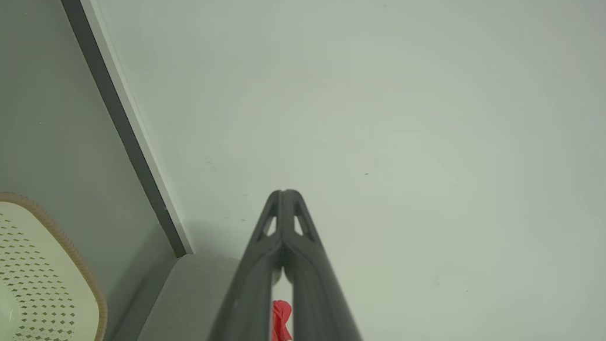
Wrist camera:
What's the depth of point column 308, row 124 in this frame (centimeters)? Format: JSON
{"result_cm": 62.1}
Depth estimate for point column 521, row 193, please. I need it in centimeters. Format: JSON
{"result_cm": 63.0}
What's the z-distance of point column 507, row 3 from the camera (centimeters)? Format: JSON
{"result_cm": 48.8}
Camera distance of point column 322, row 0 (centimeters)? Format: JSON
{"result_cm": 51.0}
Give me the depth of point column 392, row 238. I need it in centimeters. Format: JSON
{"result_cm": 71.1}
